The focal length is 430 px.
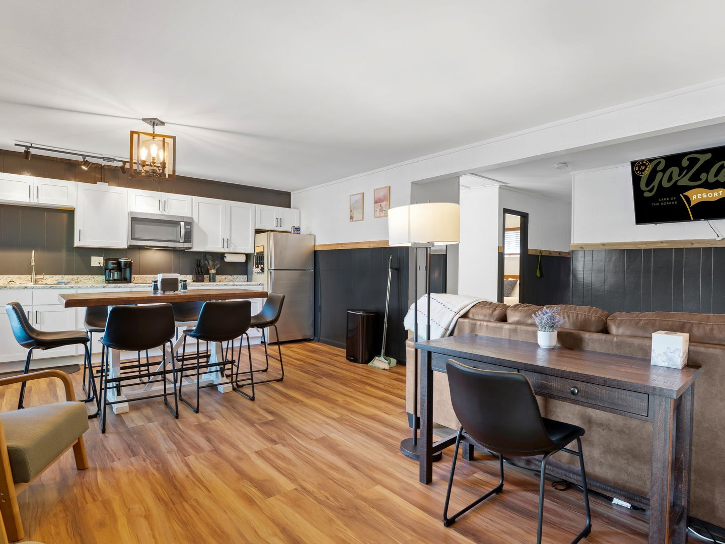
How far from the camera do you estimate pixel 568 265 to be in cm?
753

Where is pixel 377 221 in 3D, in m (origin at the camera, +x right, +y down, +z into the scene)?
(0.22, -0.67, 5.70)

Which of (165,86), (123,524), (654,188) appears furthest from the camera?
(654,188)

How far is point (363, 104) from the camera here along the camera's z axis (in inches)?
139

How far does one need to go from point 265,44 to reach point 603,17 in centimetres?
192

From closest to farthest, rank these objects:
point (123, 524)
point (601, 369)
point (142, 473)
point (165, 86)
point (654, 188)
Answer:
point (601, 369)
point (123, 524)
point (142, 473)
point (165, 86)
point (654, 188)

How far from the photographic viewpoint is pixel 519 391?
1605 mm

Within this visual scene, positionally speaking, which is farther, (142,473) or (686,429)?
(142,473)

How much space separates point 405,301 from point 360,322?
0.60 meters

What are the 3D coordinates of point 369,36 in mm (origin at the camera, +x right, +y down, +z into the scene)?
(52, -1373, 2507)

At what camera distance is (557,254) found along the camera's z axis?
287 inches

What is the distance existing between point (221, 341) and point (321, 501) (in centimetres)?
207

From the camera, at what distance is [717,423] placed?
1.72 meters

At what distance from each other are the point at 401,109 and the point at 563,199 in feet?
15.7

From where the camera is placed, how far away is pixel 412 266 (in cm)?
519

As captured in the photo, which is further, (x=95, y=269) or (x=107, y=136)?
(x=95, y=269)

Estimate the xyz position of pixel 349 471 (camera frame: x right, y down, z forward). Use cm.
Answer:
(-7, 116, 251)

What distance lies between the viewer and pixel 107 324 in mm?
3263

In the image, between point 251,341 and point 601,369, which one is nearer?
point 601,369

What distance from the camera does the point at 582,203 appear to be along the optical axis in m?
5.06

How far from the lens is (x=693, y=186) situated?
3.94m

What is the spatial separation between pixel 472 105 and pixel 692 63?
1484mm

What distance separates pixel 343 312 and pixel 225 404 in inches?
105
